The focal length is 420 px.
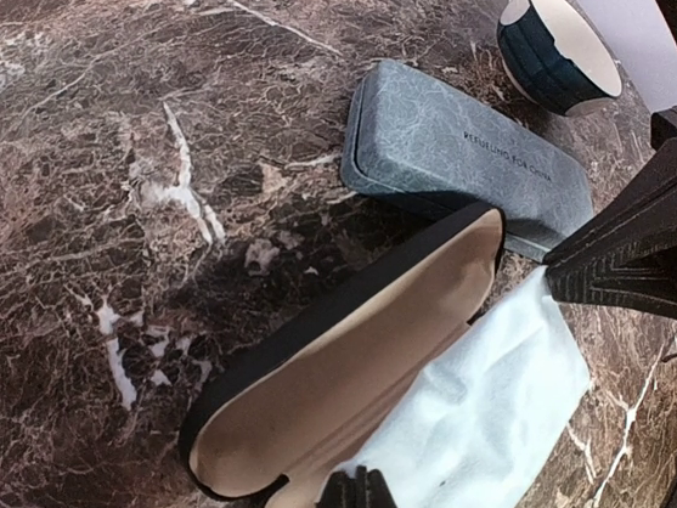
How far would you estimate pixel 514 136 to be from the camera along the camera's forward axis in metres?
0.212

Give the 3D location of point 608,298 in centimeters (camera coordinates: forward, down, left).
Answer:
(13.5, 1.6, -10.2)

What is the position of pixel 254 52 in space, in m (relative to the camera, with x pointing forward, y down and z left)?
(0.199, -0.106, 0.044)

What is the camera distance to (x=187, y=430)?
9.9 centimetres

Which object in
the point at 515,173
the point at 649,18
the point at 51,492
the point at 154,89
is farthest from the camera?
the point at 649,18

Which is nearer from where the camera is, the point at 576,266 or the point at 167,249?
the point at 576,266

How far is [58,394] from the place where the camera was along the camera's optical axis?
0.120 m

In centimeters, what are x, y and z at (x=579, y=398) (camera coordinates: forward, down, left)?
(14.7, 6.0, -10.1)

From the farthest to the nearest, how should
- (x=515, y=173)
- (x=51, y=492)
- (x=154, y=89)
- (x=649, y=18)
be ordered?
1. (x=649, y=18)
2. (x=515, y=173)
3. (x=154, y=89)
4. (x=51, y=492)

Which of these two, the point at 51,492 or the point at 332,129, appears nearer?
the point at 51,492

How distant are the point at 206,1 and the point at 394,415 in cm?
22.5

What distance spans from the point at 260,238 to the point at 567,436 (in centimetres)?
21.2

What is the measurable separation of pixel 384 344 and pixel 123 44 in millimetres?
187

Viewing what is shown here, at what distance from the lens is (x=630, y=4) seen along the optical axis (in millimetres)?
457

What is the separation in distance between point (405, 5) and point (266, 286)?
0.773 feet

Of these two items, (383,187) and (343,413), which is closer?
(343,413)

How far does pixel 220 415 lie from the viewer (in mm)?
115

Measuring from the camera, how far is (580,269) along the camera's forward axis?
0.431ft

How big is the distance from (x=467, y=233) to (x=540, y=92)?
185mm

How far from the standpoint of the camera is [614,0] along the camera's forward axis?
18.33 inches

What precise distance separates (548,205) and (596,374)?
5.07 inches

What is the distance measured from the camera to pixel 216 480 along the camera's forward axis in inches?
4.51

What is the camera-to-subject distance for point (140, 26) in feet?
0.577
